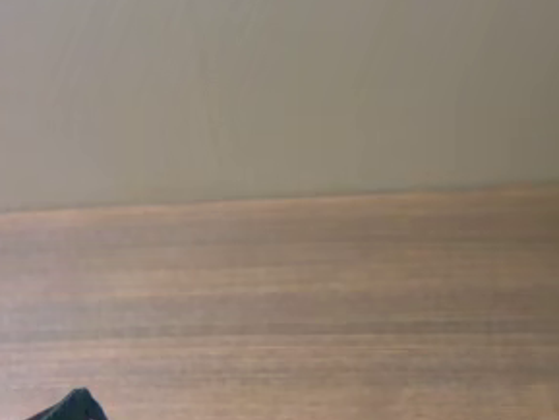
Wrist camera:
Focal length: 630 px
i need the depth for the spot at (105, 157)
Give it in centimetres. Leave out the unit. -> 68.5
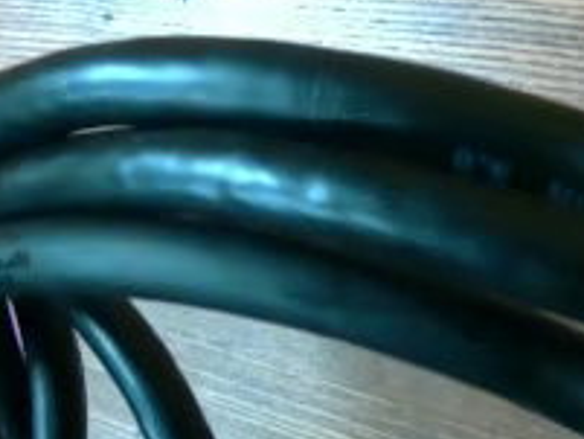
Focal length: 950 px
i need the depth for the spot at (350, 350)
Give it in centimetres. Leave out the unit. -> 26.1
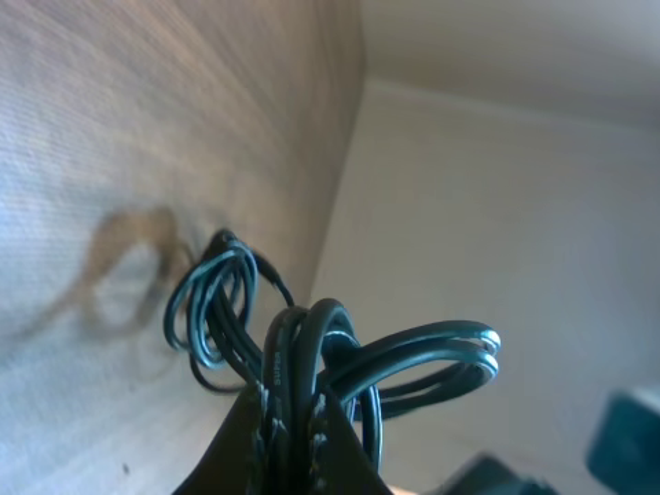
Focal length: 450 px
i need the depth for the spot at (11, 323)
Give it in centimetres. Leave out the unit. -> 15.6
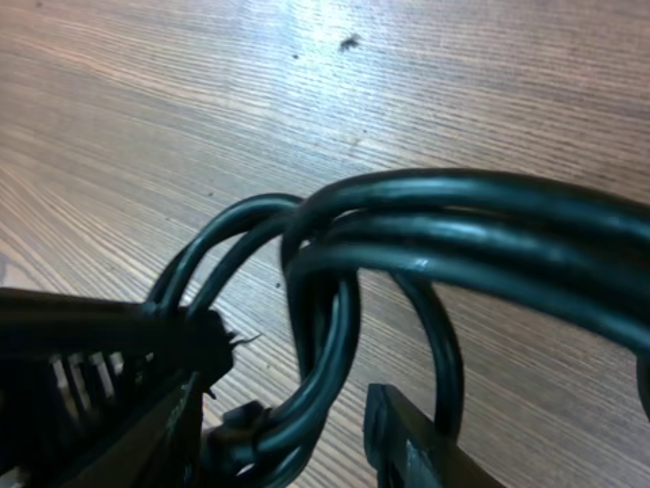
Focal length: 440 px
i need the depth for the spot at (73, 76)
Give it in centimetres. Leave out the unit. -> 36.6
